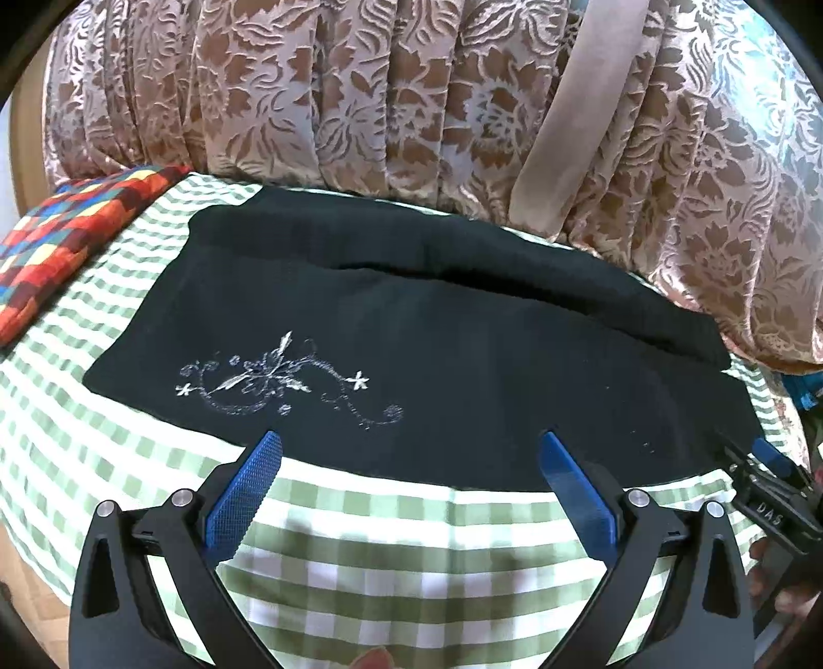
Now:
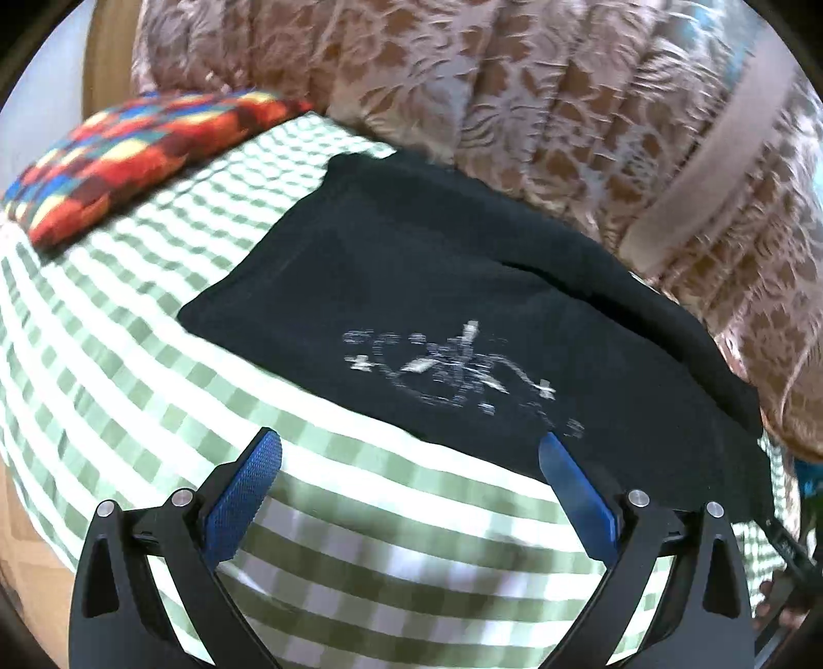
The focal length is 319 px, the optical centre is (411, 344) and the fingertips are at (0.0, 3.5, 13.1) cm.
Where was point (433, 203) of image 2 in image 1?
[268, 233]
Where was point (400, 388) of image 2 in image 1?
[214, 404]
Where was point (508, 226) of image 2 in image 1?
[338, 231]
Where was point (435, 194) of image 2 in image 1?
[272, 224]
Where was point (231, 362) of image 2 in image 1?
[114, 407]
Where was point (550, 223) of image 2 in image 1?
[385, 214]
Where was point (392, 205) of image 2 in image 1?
[236, 246]
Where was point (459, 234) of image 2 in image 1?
[293, 254]
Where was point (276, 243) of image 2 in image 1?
[149, 305]
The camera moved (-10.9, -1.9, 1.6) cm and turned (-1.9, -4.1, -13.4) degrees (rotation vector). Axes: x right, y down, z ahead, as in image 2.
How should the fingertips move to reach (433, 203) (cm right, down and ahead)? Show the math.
Match in image 1: (268, 233)
Lens distortion: too large to triangulate
Depth ~ 26.4 cm
Right of the camera ~ 1.9 cm
Down from the camera ~ -12.6 cm
From the fingertips = (right, down, depth) - fingertips = (1.9, -12.6, 26.4) - (0.0, 3.5, 13.1) = (1.9, -16.1, 13.3) cm
Between the fingers? no
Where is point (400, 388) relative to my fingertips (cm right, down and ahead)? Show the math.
Match in image 1: (214, 404)
Lens distortion: too large to triangulate
Depth ~ 16.3 cm
Right of the camera = (x - centre x) * depth / focal length = (400 - 411) * 16.3 / 319 = -0.6 cm
Down from the camera = (y - centre y) * depth / focal length = (388 - 344) * 16.3 / 319 = 2.2 cm
From the fingertips = (right, down, depth) - fingertips = (-0.6, 2.2, 16.3) - (0.0, 3.5, 13.1) = (-0.6, -1.3, 3.2) cm
Between the fingers? no
